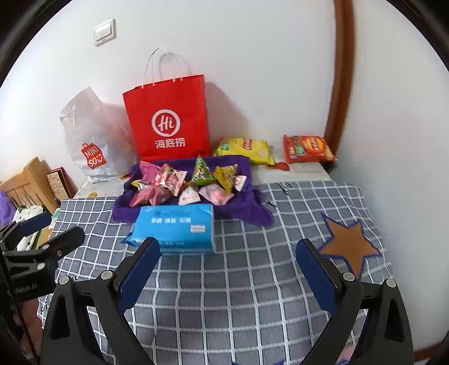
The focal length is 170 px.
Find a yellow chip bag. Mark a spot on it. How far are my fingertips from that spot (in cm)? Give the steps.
Where the fingertips would meet: pixel (229, 238), depth ~ 12.9 cm
Yellow chip bag: pixel (256, 150), depth ~ 54.0 cm
Forward = object depth - fingertip depth = 54.0 - 12.9 = 41.1 cm
Right of the fingertips ~ 9.0 cm
Down from the fingertips ~ -16.6 cm
Distance = sqrt(forward**2 + right**2 + down**2) = sqrt(41.1**2 + 9.0**2 + (-16.6)**2) = 45.2 cm
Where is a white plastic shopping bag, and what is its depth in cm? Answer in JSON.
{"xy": [98, 139], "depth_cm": 39.4}
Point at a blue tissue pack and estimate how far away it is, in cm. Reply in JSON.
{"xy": [181, 228], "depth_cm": 29.3}
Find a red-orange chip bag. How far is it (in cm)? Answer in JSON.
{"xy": [300, 148], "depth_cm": 54.6}
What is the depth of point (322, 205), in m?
0.395
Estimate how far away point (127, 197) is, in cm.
39.4
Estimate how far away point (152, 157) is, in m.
0.512
